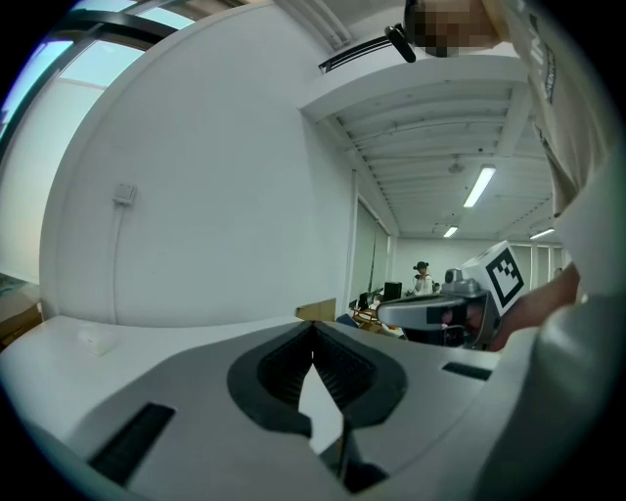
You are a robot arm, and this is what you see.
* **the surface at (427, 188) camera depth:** 2.02 m
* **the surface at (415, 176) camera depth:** 1.87 m
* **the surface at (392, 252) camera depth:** 4.10 m
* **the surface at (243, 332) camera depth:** 0.54 m
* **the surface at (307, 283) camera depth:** 1.16 m
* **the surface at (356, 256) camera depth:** 2.34 m
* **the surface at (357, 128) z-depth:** 1.36 m
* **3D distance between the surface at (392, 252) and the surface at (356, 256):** 2.43 m
